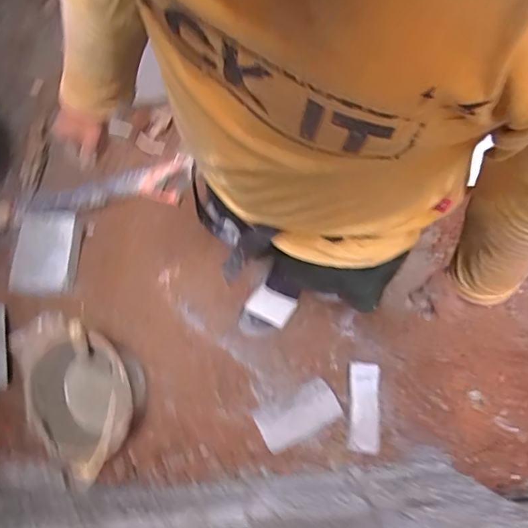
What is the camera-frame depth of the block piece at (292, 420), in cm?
122.7
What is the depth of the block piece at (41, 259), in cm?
139.0
